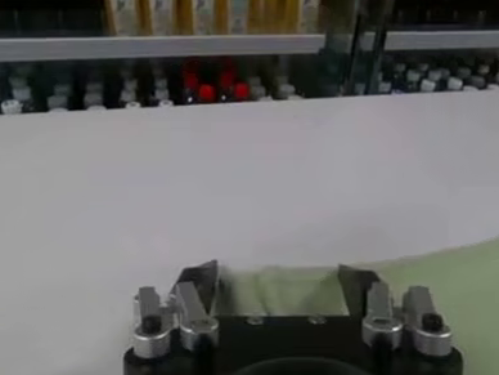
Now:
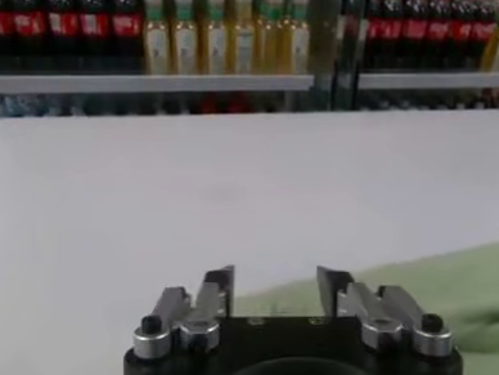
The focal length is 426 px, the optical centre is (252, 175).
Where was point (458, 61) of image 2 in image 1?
[495, 14]
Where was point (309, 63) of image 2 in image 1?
[319, 18]
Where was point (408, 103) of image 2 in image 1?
[427, 67]
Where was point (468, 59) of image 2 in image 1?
out of view
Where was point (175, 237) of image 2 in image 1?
out of view
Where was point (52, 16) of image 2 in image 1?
out of view
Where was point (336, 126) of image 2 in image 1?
[415, 123]
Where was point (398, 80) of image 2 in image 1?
[426, 39]
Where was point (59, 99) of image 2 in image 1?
out of view
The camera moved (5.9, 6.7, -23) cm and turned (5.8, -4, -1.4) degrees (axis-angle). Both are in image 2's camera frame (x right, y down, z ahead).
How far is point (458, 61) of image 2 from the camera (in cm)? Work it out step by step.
In image 1: (495, 14)
Lens distortion: small
Corrected for the turn = (495, 14) rotated by (-5.8, 4, 1.4) degrees = (531, 62)
Disparity in x = 531 - 458 = 73 px
Pixels from centre = 531 - 252 = 279 px
Depth = (focal length * move right - pixels from centre * move ahead) / disparity = (426 * 5.9 - 279 * (-23)) / 73 = (2513.4 - (-6417)) / 73 = 8930.4 / 73 = 122.3 cm
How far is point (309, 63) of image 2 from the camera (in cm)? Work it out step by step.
In image 1: (319, 18)
Lens distortion: small
Corrected for the turn = (319, 18) rotated by (-5.8, 4, 1.4) degrees = (351, 66)
Disparity in x = 351 - 309 = 42 px
Pixels from centre = 351 - 252 = 99 px
Depth = (focal length * move right - pixels from centre * move ahead) / disparity = (426 * 5.9 - 99 * (-23)) / 42 = (2513.4 - (-2277)) / 42 = 4790.4 / 42 = 114.1 cm
